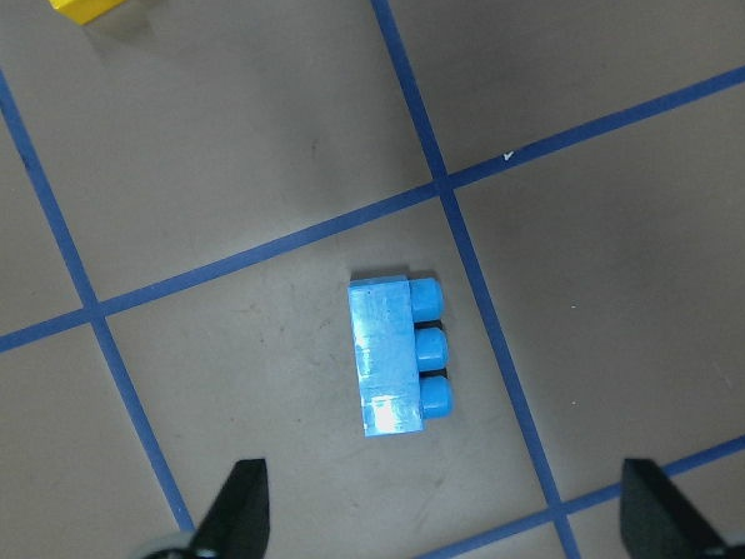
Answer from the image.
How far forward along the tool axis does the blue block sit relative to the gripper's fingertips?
191 millimetres
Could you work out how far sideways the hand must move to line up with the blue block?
left: 20 millimetres
